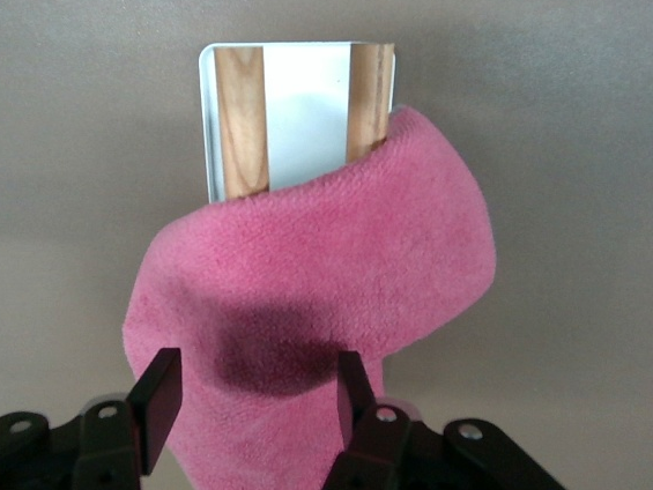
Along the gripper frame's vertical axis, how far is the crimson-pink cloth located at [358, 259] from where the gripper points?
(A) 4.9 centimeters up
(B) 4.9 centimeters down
A
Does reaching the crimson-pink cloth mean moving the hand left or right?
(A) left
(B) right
B
